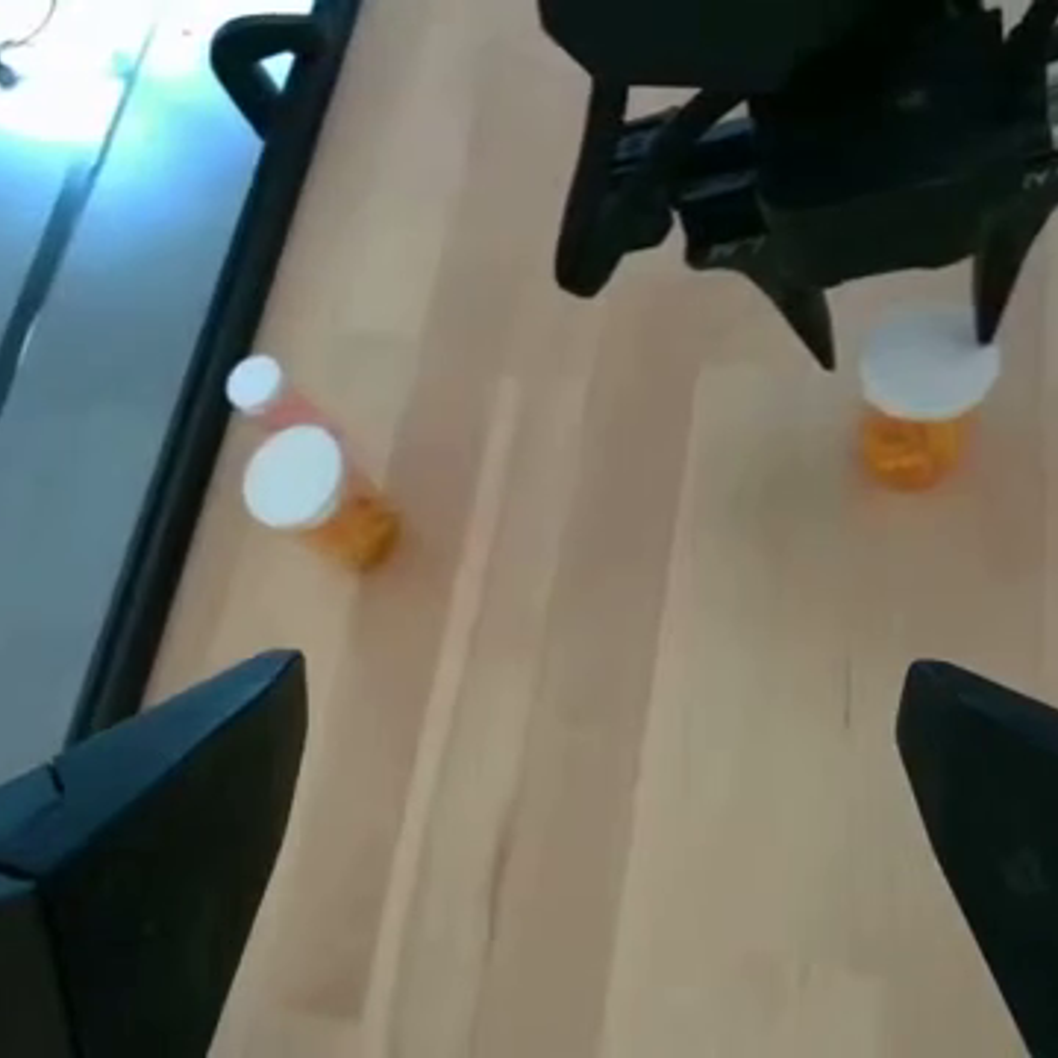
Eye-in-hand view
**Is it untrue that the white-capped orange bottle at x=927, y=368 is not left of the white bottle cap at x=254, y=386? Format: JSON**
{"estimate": "no"}

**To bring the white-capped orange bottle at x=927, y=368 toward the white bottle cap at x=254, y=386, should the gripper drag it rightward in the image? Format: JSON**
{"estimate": "no"}

